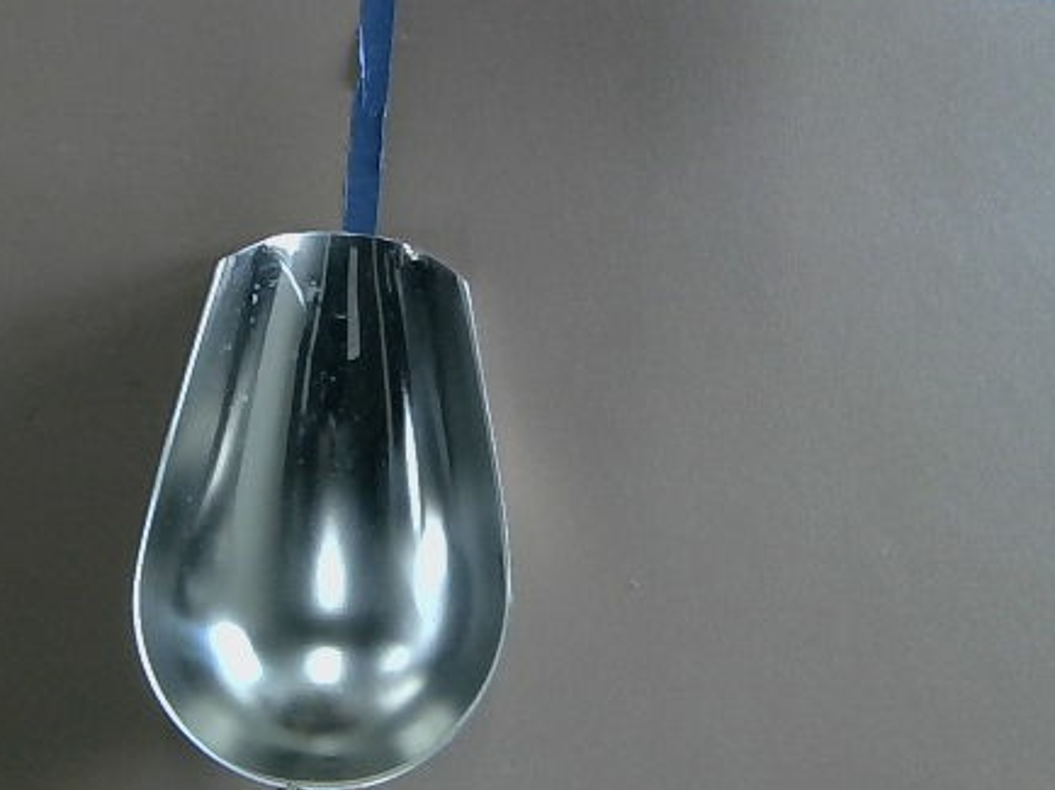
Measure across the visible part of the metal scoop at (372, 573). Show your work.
Actual span ≈ 9.8 cm
Opposite edges: (139, 573), (506, 573)
Apparent span = 506 - 139 = 367 px
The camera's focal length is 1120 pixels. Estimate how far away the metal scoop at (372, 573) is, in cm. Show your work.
Depth = focal length · actual span / apparent span = 1120 · 9.8 / 367 = 29.9 cm
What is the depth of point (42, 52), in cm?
33.2
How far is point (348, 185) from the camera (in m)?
0.331
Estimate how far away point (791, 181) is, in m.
0.329
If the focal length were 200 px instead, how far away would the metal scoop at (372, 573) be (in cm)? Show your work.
Depth = focal length · actual span / apparent span = 200 · 9.8 / 367 = 5.3 cm
